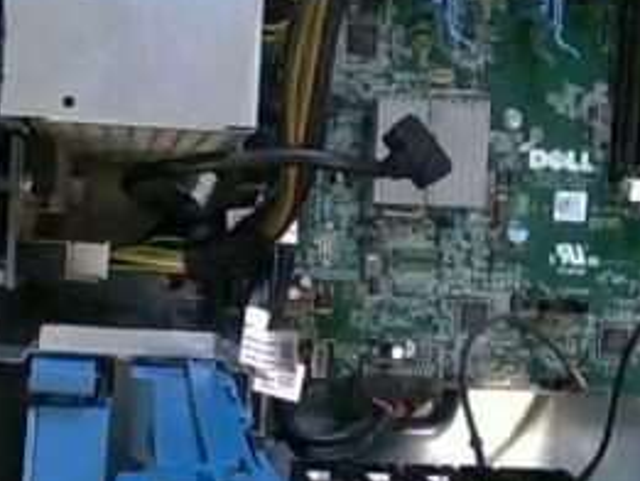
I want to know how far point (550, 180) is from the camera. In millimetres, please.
416 millimetres.

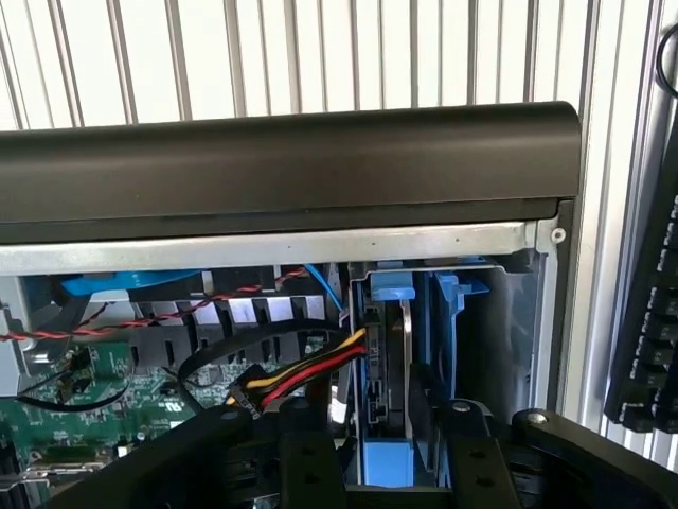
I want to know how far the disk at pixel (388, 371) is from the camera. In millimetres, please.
174 millimetres.

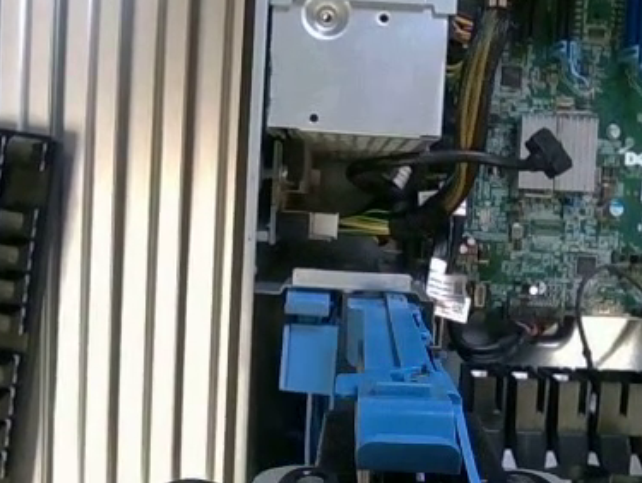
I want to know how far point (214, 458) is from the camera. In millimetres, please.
418 millimetres.

